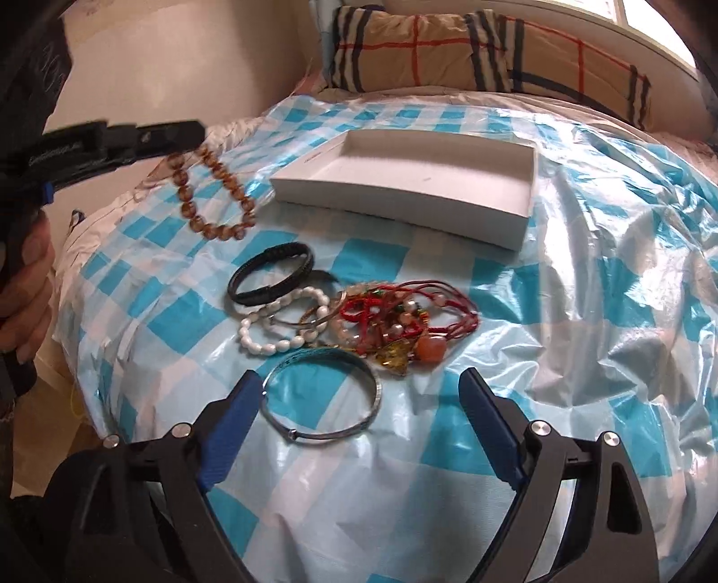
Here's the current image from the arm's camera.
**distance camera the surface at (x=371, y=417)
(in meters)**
0.128 metres

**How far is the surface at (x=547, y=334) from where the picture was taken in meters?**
0.147 metres

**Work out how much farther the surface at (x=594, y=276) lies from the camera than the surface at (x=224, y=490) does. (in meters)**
0.043 metres

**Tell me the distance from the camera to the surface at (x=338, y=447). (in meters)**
0.117 metres

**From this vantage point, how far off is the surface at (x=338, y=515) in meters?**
0.091 metres

